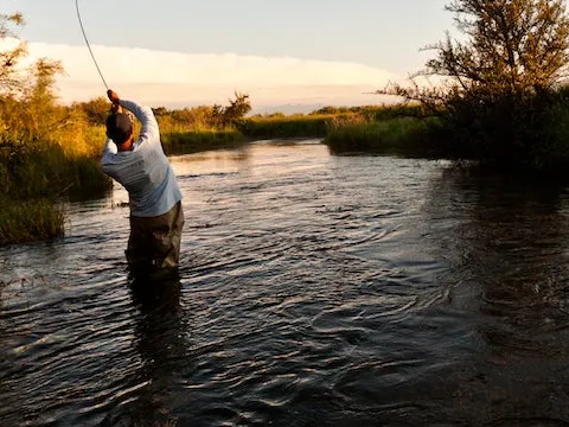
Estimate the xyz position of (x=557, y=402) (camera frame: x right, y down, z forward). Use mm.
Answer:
(2471, 1694, 5467)

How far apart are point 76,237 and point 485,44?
59.9 ft

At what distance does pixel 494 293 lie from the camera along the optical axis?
28.3ft

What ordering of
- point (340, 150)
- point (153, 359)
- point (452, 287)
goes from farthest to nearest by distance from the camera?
1. point (340, 150)
2. point (452, 287)
3. point (153, 359)

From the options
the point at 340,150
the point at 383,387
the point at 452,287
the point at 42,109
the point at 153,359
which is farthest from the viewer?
the point at 340,150

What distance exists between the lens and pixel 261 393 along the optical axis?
6516 mm

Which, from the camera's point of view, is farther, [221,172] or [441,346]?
[221,172]

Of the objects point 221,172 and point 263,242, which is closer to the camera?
point 263,242

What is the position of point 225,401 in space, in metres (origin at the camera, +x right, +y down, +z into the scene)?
(-0.47, 1.73, 6.44)

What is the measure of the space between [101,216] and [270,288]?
923cm

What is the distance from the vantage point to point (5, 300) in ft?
34.4

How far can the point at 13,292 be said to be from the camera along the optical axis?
10928 millimetres

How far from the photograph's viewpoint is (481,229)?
1258cm

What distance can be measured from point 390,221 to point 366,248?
2.54m

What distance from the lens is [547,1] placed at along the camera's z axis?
23.9m

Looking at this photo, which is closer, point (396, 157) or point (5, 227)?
point (5, 227)

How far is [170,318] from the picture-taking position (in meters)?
8.97

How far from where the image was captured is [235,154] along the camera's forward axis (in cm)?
3874

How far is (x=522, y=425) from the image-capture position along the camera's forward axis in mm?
5221

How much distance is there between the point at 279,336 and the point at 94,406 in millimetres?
2170

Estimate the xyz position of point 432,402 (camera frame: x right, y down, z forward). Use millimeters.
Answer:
(1399, 1714, 5829)

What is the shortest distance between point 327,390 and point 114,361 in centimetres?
262

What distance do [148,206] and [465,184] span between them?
39.6ft
